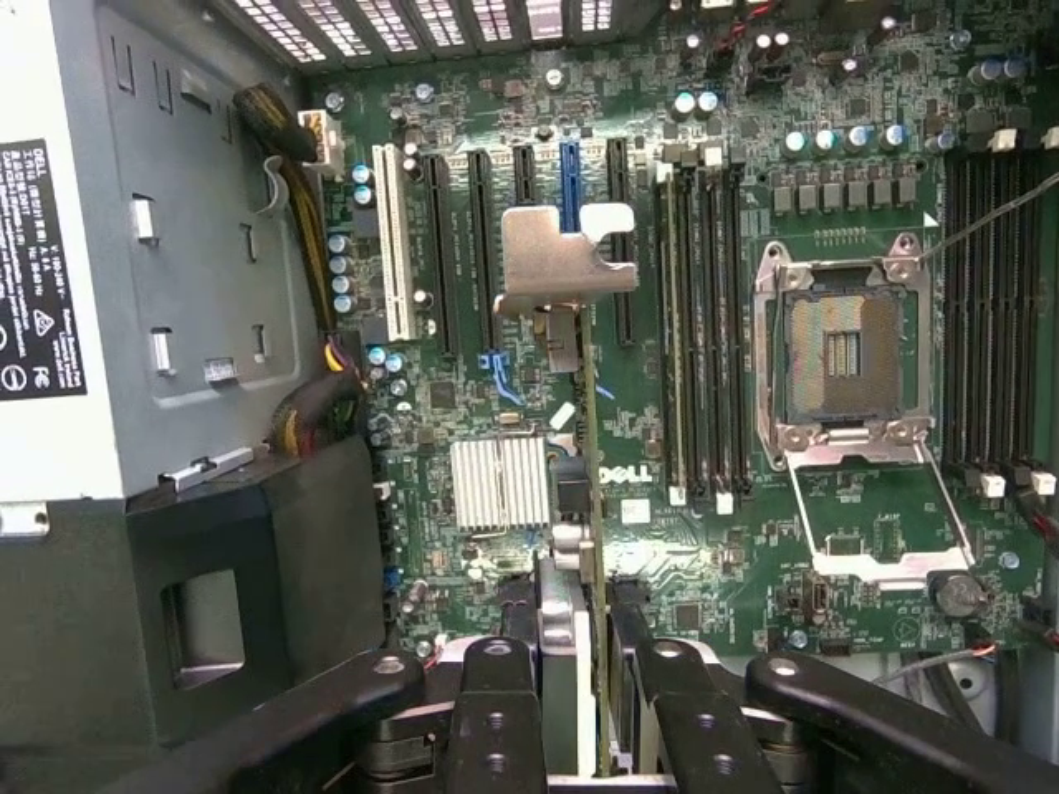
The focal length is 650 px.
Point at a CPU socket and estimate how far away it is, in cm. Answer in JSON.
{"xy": [844, 354], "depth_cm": 28.8}
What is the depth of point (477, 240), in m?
0.29
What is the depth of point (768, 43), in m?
0.27
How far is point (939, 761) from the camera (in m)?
0.08
